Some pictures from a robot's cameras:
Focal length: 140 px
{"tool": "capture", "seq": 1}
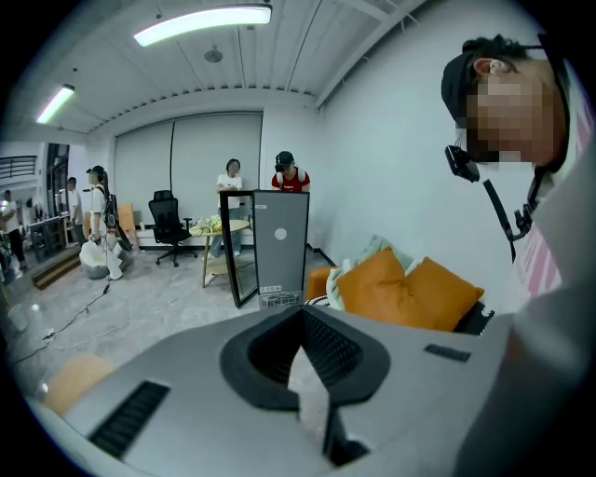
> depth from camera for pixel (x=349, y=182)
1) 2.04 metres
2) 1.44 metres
2
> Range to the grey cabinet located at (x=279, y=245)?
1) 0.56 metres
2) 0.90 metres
2
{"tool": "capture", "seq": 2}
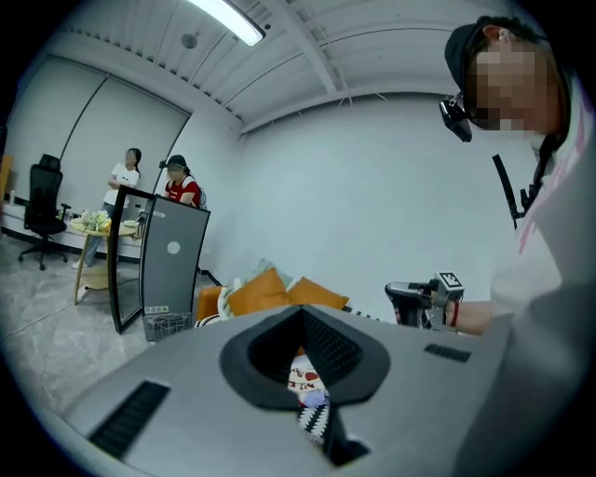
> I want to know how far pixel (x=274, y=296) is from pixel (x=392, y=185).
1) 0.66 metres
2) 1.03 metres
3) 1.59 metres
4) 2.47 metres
2
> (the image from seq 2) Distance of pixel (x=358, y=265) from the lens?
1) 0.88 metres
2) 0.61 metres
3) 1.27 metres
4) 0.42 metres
1
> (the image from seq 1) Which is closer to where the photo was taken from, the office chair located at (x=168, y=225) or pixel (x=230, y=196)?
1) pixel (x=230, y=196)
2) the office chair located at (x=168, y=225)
1
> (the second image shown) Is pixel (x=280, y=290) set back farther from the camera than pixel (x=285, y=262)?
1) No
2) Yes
1
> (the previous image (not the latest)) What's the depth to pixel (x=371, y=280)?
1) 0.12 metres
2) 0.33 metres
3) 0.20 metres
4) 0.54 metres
4
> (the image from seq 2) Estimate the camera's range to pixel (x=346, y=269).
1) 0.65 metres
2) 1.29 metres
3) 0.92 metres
3
